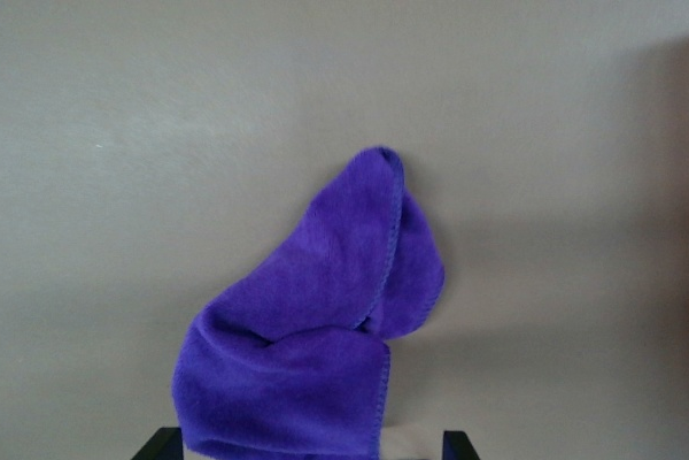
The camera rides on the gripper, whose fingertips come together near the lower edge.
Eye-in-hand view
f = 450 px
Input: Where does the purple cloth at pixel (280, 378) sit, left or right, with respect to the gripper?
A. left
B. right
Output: A.
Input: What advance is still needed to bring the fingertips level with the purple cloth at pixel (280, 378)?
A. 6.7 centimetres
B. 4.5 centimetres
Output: A.
